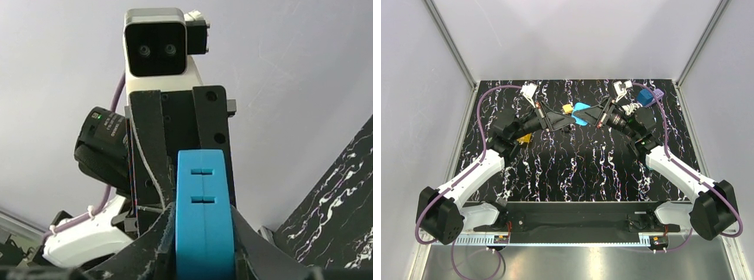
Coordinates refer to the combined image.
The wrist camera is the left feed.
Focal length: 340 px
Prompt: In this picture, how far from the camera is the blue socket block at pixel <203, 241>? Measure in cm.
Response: The depth of the blue socket block at pixel <203, 241> is 9.4 cm.

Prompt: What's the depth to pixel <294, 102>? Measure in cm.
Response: The camera sees pixel <294, 102> at a depth of 74.5 cm.

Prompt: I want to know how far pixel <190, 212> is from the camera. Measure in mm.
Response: Measured from the camera, pixel <190, 212> is 103 mm away.

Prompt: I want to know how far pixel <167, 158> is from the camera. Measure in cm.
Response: Pixel <167, 158> is at a depth of 20.0 cm.

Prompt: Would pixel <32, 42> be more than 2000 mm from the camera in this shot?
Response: Nope

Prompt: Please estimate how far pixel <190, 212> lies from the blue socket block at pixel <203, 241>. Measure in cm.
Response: The direct distance between pixel <190, 212> and the blue socket block at pixel <203, 241> works out to 1.2 cm.

